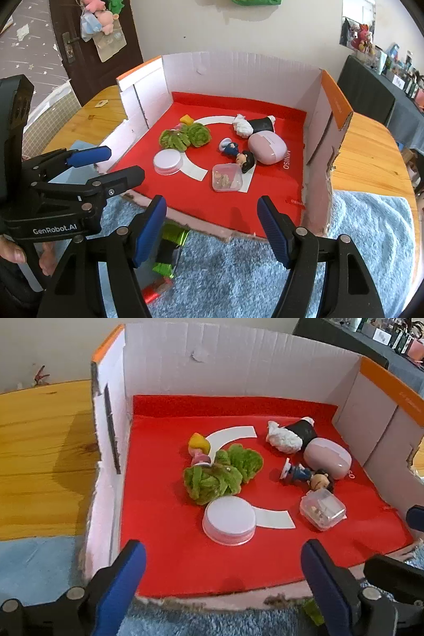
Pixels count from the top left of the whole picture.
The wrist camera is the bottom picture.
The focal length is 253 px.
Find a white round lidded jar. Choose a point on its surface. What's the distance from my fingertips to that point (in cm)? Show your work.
Where the fingertips would meet: pixel (223, 542), depth ~ 13.1 cm
White round lidded jar: pixel (230, 521), depth ~ 17.6 cm
Forward = object depth - fingertip depth = 17.6 - 13.1 = 4.5 cm
Right of the fingertips ~ 0.5 cm
Down from the fingertips ~ -0.3 cm
Total distance = sqrt(forward**2 + right**2 + down**2) = sqrt(4.5**2 + 0.5**2 + (-0.3)**2) = 4.5 cm
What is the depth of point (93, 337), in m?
0.990
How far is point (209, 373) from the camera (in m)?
0.250
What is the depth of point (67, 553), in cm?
14.8
